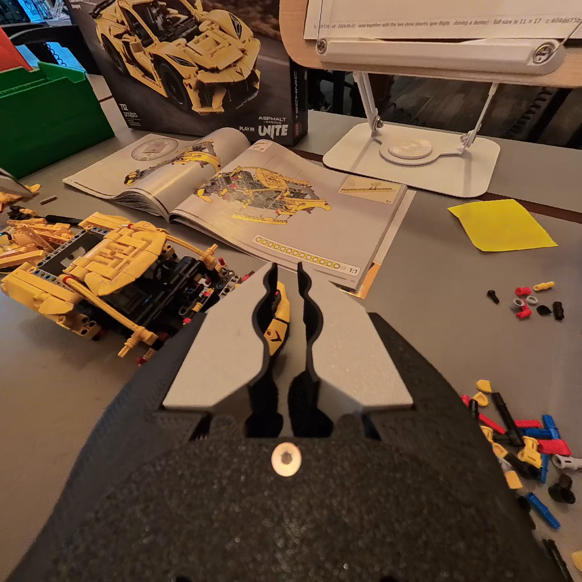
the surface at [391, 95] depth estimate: 220.7 cm
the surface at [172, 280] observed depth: 20.6 cm
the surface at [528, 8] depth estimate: 18.6 cm
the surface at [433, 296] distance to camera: 22.6 cm
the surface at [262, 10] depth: 30.5 cm
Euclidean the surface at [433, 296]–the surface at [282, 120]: 35.4 cm
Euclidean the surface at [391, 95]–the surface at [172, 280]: 284.7 cm
